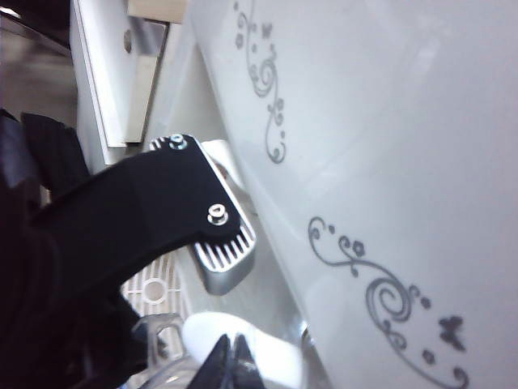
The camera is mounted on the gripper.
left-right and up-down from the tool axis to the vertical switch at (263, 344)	right 0.8 centimeters and down 3.0 centimeters
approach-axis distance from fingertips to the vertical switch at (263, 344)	2.0 centimeters
